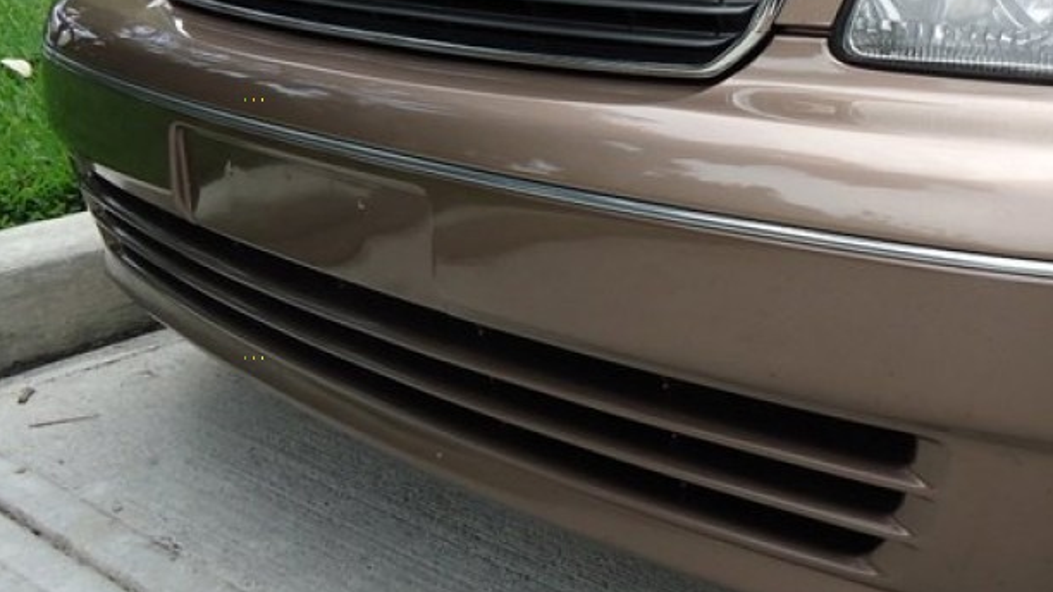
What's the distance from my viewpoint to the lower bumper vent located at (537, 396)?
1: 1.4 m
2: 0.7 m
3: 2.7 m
1
